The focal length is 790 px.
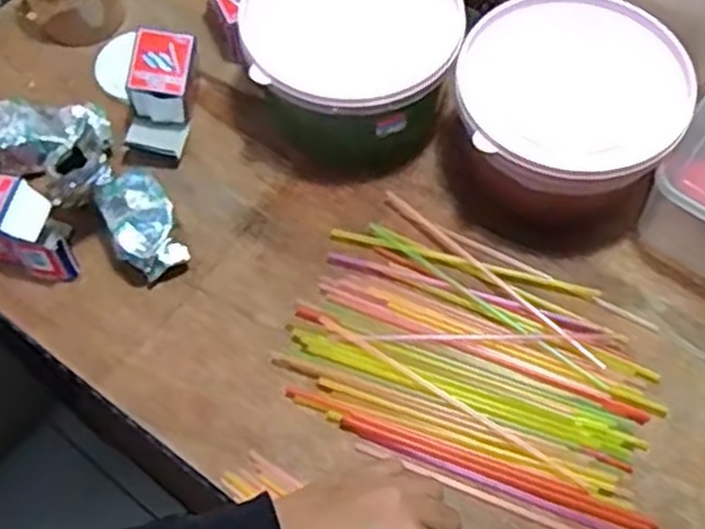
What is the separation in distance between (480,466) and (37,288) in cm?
39.2

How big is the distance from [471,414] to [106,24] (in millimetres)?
539

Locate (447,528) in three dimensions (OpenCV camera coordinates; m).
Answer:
(0.064, 0.174, 0.516)

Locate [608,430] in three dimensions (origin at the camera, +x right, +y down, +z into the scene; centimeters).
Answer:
(19.6, 12.6, 58.9)

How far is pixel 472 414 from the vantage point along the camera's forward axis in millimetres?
594

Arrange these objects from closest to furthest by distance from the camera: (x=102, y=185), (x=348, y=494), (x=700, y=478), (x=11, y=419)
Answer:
(x=348, y=494) < (x=700, y=478) < (x=102, y=185) < (x=11, y=419)

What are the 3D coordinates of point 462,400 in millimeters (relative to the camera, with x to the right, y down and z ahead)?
(85, 104, 599)

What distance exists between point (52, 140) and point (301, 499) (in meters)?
0.404

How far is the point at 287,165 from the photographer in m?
0.745

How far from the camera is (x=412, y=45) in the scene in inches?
25.93

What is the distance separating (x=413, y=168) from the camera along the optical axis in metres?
0.736

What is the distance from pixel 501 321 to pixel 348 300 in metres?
0.128

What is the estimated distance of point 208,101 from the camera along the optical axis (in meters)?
0.779

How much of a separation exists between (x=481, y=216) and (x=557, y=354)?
14.9 centimetres

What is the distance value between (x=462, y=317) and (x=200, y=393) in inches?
8.63

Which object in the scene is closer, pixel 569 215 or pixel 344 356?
pixel 344 356

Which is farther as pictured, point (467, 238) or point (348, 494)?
point (467, 238)

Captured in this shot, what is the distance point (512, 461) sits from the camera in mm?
585

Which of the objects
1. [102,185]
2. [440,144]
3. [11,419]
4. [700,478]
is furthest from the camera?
[11,419]

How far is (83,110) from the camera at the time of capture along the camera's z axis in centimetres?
73.7

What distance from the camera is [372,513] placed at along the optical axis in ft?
1.616

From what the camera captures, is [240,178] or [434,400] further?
[240,178]

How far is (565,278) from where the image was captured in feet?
2.167
